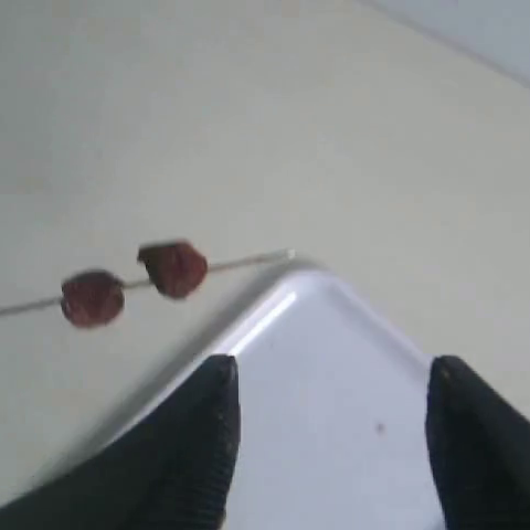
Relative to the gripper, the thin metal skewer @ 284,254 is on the left.
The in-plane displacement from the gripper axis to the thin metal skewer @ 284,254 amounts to 3.0 centimetres to the left and 6.7 centimetres down.
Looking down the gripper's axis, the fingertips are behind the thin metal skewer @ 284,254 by 24.9 centimetres.
